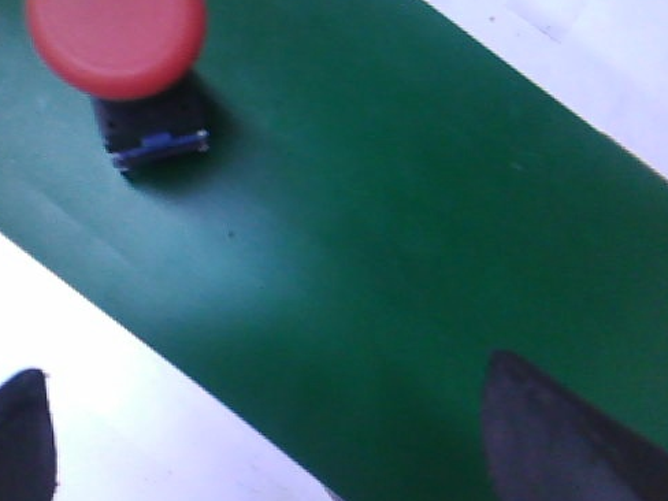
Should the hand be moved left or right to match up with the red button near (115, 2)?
left
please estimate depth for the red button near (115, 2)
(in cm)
13.8
